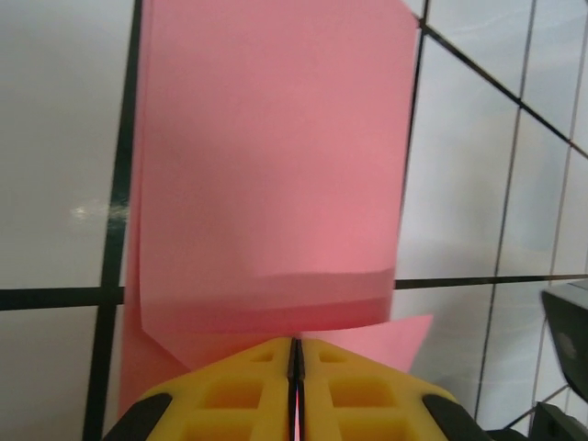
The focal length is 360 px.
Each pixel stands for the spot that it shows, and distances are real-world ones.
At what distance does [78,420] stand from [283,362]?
0.045 m

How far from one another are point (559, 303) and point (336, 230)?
91 mm

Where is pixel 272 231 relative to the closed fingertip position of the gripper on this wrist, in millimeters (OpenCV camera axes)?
(-7, -32, 9)

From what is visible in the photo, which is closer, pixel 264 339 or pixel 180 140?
pixel 180 140

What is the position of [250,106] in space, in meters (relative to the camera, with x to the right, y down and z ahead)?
(-0.011, -0.030, 0.095)

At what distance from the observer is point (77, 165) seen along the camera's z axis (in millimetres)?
72

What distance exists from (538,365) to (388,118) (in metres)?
0.250

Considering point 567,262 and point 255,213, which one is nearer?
point 255,213

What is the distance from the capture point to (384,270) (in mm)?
138

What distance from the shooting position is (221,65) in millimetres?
89

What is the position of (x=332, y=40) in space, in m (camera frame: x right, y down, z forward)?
(0.012, -0.055, 0.110)

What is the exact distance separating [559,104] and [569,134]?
3.4 cm

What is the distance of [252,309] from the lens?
0.102 meters

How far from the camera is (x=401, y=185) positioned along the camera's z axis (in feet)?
0.456

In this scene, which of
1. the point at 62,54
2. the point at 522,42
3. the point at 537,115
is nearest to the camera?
the point at 62,54

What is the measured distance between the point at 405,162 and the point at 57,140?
0.113m

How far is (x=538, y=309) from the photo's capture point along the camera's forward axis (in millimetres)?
256

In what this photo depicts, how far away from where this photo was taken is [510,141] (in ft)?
0.650

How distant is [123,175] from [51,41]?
2.7 centimetres

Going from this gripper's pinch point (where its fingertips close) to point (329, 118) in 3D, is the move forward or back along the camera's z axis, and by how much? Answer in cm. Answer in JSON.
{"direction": "forward", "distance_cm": 1.9}

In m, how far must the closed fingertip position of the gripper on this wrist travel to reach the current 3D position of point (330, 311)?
0.019

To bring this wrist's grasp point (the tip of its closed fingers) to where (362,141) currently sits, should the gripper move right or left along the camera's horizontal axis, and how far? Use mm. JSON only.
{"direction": "right", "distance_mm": 22}

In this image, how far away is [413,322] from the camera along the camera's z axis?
155 millimetres

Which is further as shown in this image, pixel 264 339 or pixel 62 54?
pixel 264 339

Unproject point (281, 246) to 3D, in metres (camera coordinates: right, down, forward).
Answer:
(-0.003, 0.007, 0.106)

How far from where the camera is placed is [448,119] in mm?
156

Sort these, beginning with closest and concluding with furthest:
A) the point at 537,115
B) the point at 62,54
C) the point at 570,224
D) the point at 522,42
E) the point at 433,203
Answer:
the point at 62,54, the point at 433,203, the point at 522,42, the point at 537,115, the point at 570,224
